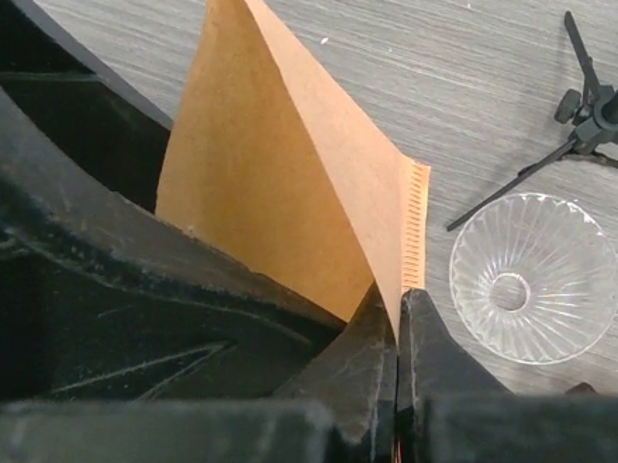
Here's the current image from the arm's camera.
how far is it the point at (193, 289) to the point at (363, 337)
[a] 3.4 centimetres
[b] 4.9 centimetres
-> [a]
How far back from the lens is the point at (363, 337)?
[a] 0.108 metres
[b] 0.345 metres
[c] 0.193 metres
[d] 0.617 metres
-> [a]
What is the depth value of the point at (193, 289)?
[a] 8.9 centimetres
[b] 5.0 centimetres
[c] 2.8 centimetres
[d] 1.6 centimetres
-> [a]
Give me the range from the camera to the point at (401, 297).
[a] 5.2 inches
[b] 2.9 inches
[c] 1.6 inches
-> [a]
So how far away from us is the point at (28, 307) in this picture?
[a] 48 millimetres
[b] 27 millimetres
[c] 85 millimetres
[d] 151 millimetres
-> [c]
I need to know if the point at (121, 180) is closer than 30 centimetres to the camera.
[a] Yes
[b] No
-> [a]
